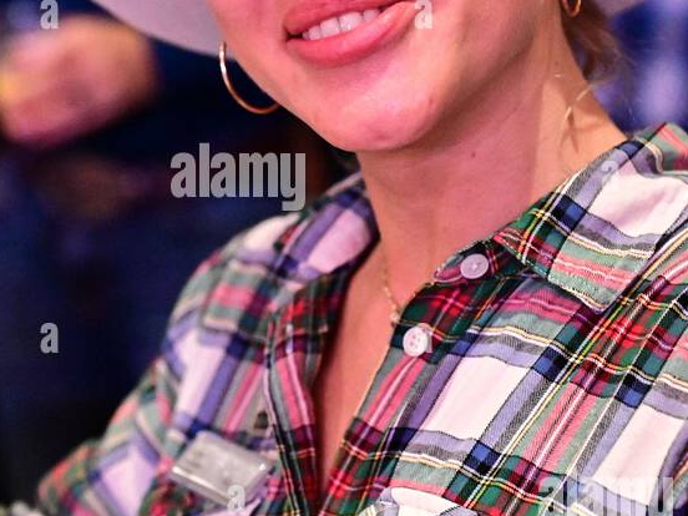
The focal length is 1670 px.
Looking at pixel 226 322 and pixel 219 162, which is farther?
pixel 219 162

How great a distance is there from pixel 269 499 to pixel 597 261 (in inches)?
11.3

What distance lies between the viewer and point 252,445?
1.24m

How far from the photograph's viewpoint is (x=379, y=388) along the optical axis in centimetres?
112

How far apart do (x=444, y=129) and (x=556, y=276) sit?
136 millimetres

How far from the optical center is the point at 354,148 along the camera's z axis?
1118mm

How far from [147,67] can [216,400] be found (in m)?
1.12

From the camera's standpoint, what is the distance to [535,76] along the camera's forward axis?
1176mm

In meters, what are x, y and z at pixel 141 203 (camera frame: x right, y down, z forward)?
(-0.29, -0.08, 2.40)

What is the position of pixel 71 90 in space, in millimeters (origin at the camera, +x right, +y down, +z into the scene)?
(-382, -235, 2329)

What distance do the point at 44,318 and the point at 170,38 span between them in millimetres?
1084

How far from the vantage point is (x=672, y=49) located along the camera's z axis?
8.01 ft

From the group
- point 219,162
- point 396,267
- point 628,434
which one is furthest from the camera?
point 219,162

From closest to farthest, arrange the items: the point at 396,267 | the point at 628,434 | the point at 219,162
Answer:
the point at 628,434, the point at 396,267, the point at 219,162

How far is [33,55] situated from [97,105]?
0.12 m

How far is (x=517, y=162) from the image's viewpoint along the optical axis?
117cm

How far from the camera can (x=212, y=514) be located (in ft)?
3.98

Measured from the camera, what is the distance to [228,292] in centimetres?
135

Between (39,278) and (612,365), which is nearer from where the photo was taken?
(612,365)

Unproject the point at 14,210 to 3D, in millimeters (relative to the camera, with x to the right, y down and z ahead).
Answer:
(-501, -73, 2521)

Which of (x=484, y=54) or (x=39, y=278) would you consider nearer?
(x=484, y=54)

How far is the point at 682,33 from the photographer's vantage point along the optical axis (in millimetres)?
2436

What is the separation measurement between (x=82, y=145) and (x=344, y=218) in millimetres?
1164
